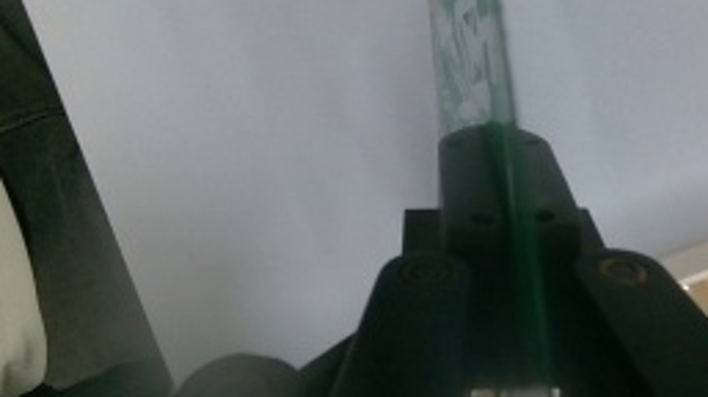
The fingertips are 7 inches off the table.
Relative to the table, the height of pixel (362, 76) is 0 inches.
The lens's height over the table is 12 inches.
